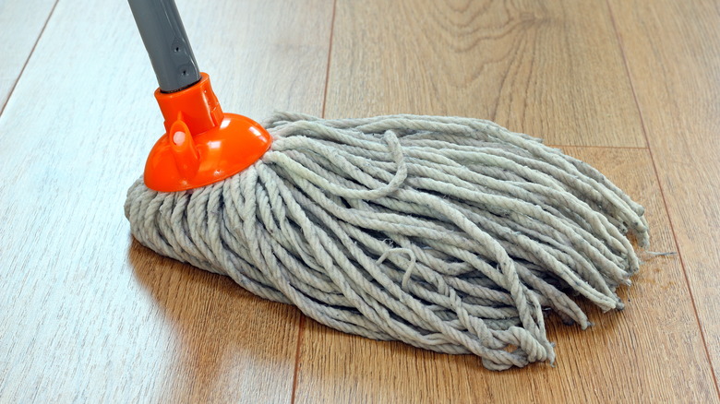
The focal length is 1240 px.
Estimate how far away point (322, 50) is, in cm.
100.1
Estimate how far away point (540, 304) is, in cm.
74.8
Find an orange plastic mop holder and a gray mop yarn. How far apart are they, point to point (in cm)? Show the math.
Orange plastic mop holder: pixel (201, 141), depth ≈ 78.2 cm
Gray mop yarn: pixel (409, 231), depth ≈ 74.8 cm
Difference across the image ≈ 14.1 cm
Depth difference = 78.2 − 74.8 = 3.4 cm
Distance = √(difference across the image² + depth difference²) = √(14.1² + 3.4²) = 14.5 cm
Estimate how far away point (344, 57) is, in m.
0.991
